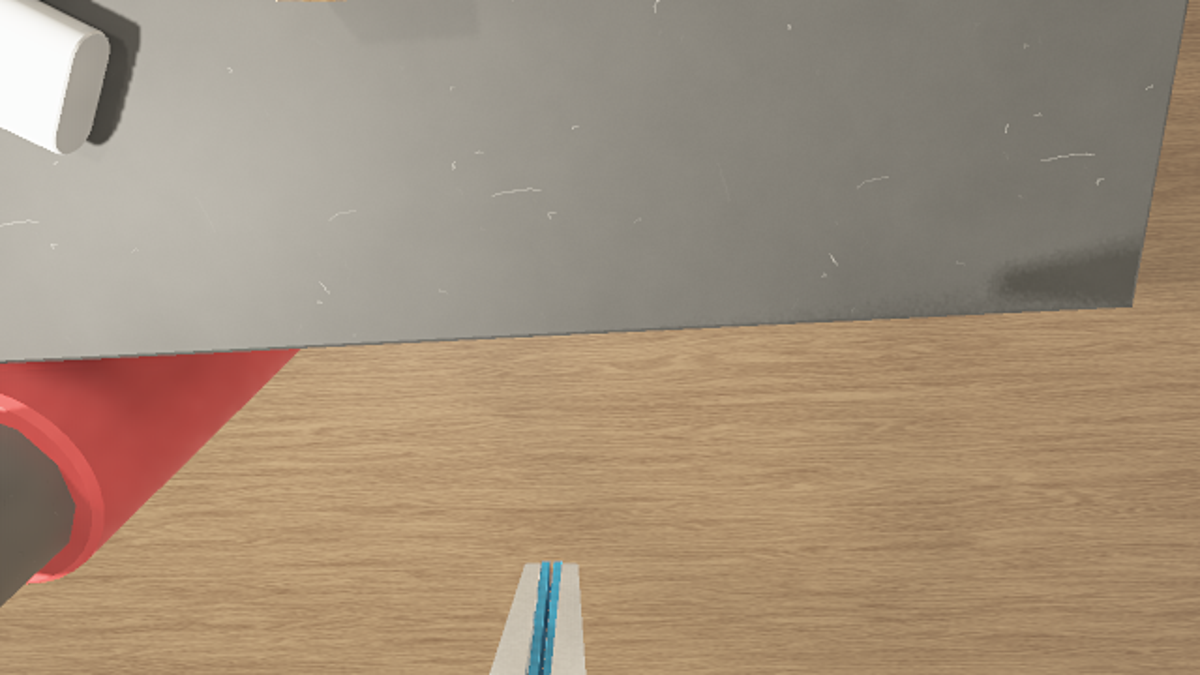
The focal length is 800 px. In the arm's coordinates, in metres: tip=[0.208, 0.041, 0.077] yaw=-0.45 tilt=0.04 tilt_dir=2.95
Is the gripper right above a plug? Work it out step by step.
Plug: at (49, 74)
Where the gripper would land: (594, 315)
Gap right in the image ≈ -0.167 m
Gap up in the image ≈ 0.084 m
Image right, in the arm's axes = (cos(yaw), sin(yaw)) = (cos(-0.45), sin(-0.45)) = (0.900, -0.435)
Image up, in the arm's axes = (-sin(yaw), cos(yaw)) = (0.435, 0.900)
Move = gap right · image right + gap up · image up = -0.167 · (0.900, -0.435) + 0.084 · (0.435, 0.900) = (-0.114, 0.148) m
Goal = tip + move = (0.208, 0.041) + (-0.114, 0.148) = (0.094, 0.189) m
Distance to move = √((-0.114)² + 0.148²) = 0.187 m
Lined up (within 0.02 m)? 0.187 ≥ 0.02, so no
